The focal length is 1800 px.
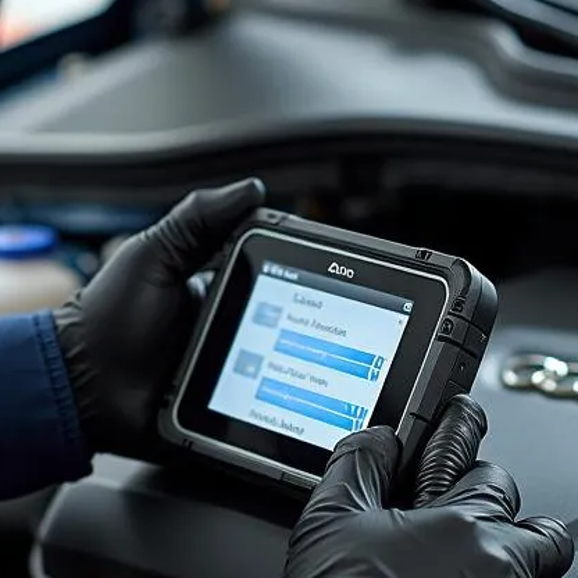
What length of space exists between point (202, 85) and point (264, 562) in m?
0.73

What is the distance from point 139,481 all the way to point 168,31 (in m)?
0.79

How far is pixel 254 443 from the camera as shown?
1.18m

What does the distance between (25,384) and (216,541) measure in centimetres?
18

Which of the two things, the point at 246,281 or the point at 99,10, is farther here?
the point at 99,10

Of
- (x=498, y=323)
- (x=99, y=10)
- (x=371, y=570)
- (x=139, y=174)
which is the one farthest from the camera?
(x=99, y=10)

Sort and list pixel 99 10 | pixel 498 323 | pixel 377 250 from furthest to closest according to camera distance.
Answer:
pixel 99 10, pixel 498 323, pixel 377 250

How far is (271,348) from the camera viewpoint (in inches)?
47.2

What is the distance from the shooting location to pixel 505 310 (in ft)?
4.55

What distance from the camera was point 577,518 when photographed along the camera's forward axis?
42.5 inches

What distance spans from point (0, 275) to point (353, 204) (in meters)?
0.33

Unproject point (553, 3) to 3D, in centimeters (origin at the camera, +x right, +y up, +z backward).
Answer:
(24, 26, -166)

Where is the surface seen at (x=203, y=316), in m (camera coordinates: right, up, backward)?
(-0.06, -0.02, -1.25)

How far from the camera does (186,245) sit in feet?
4.21

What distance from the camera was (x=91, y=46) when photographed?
2261 millimetres

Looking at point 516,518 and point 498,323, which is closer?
point 516,518

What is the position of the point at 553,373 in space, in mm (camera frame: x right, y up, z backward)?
(185, -58, -1248)

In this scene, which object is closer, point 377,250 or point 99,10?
point 377,250

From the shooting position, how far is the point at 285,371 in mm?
1181

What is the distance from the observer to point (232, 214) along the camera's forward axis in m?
1.28

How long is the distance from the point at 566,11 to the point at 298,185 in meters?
0.31

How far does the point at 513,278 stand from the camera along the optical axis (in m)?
1.56

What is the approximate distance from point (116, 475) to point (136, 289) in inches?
5.2
